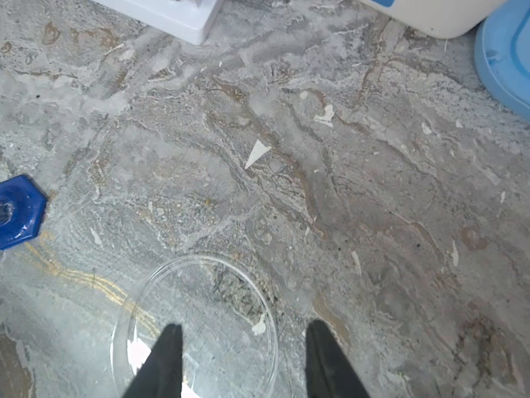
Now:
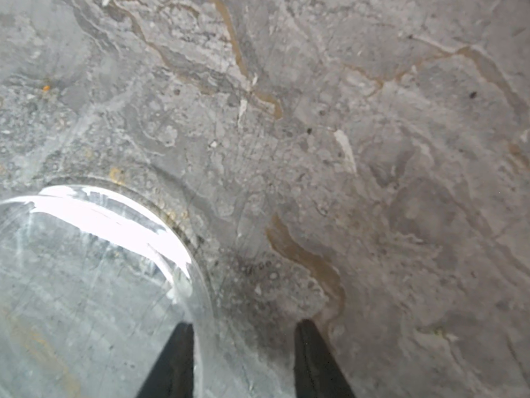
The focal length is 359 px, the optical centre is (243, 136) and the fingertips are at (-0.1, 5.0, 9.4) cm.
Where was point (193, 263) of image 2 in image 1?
[269, 312]
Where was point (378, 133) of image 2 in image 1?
[373, 256]
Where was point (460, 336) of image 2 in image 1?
[411, 378]
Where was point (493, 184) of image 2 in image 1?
[427, 292]
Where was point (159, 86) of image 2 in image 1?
[266, 212]
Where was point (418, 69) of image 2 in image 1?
[393, 228]
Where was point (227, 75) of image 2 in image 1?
[301, 214]
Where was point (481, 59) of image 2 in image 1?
[422, 229]
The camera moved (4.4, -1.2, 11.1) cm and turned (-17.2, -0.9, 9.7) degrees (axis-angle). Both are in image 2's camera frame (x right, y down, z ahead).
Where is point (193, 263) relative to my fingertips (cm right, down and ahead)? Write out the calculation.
Match in image 1: (269, 312)
Lens distortion: small
Corrected for the turn = (269, 312) rotated by (17.2, 0.9, -9.7) degrees = (290, 186)
Disparity in x = 290 - 193 = 97 px
Pixels from centre = 290 - 243 = 47 px
Depth = (focal length · move right - pixels from centre · move ahead) / disparity = (359 · 4.4 - 47 · 11.1) / 97 = (1579.6 - 521.7) / 97 = 1057.9 / 97 = 10.9 cm
Right of the camera ≈ -1.5 cm
Down from the camera ≈ 3.6 cm
Offset = (right, down, depth) - fingertips = (-1.5, 3.6, 10.9) - (-0.1, 5.0, 9.4) = (-1.4, -1.4, 1.5) cm
Between the fingers? no
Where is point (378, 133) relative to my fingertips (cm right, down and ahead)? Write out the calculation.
Match in image 1: (373, 256)
Lens distortion: small, but non-square pixels can throw off triangulation
Estimated depth ≈ 10.1 cm
Right of the camera = (x - centre x) · depth / focal length = (378 - 243) · 10.1 / 359 = 3.8 cm
Down from the camera = (y - centre y) · depth / focal length = (133 - 136) · 10.1 / 359 = -0.1 cm
Offset = (right, down, depth) - fingertips = (3.8, -0.1, 10.1) - (-0.1, 5.0, 9.4) = (3.9, -5.1, 0.7) cm
Between the fingers? no
